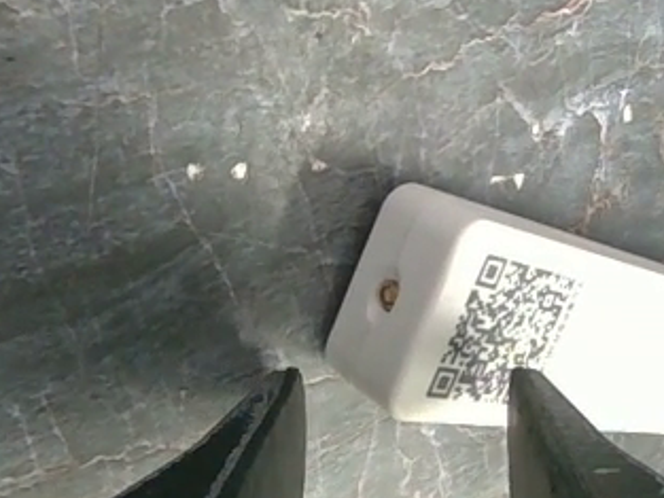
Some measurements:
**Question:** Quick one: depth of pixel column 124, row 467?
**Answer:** 14.2cm

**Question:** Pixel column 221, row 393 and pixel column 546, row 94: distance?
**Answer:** 7.9cm

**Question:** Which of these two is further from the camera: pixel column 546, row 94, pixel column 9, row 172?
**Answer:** pixel column 546, row 94

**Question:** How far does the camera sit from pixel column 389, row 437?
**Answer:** 17.7cm

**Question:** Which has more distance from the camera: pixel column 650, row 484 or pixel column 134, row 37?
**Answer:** pixel column 134, row 37

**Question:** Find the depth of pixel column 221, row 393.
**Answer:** 14.8cm

